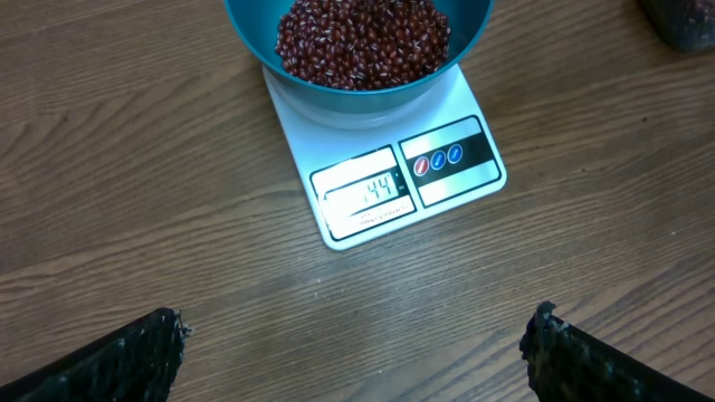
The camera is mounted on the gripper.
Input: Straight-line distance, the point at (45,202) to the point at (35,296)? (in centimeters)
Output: around 7.4 centimeters
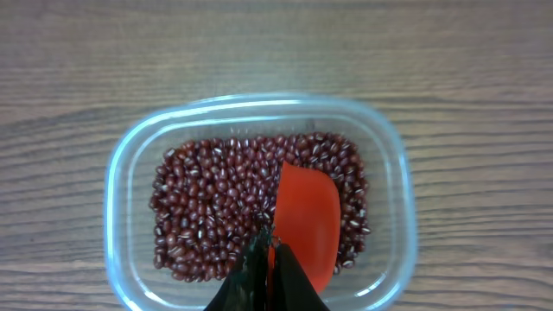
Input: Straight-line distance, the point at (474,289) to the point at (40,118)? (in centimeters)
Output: around 36.0 centimeters
